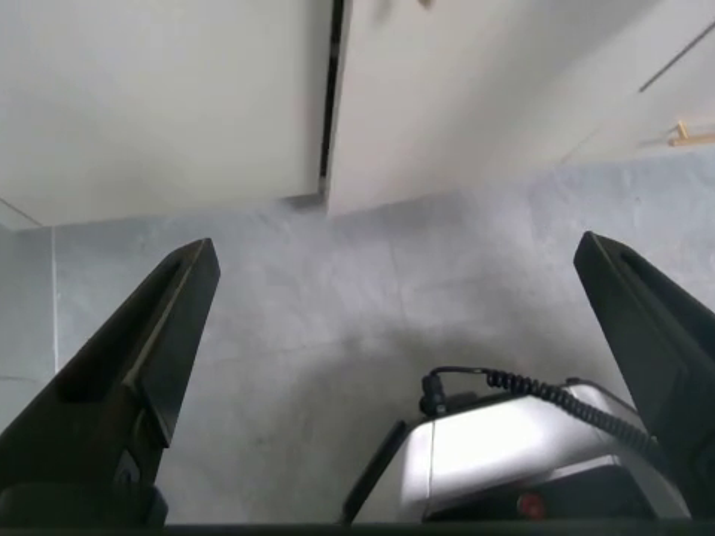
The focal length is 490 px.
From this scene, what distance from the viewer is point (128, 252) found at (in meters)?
0.745

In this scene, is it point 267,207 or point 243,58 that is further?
point 267,207

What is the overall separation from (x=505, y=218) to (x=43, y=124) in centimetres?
69.0

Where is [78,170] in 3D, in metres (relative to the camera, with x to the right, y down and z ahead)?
(-0.290, -0.101, 0.501)

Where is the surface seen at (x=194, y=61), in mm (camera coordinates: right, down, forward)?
(-130, -164, 386)

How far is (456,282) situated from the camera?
32.32 inches

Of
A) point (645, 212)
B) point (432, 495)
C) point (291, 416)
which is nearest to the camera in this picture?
point (432, 495)

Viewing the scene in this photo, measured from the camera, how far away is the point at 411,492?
21.96 inches

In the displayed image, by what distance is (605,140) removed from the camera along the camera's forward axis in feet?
2.333

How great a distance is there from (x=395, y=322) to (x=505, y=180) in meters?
0.329

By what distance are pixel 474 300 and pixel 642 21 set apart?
470mm

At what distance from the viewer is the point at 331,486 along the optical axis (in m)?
0.731

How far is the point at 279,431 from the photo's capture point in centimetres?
74.1

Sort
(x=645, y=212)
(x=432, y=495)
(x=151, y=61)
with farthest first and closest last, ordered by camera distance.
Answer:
1. (x=645, y=212)
2. (x=432, y=495)
3. (x=151, y=61)

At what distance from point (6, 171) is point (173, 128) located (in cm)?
17.4

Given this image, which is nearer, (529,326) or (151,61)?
(151,61)

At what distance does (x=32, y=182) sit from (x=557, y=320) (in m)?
0.777

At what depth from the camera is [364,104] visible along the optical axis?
1.600ft

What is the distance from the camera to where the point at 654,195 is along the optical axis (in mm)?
911

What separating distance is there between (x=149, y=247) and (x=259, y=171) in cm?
27.2

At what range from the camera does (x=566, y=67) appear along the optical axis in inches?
19.86

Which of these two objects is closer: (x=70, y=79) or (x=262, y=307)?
(x=70, y=79)

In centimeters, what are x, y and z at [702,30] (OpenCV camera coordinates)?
(35.2, -24.3, 48.8)
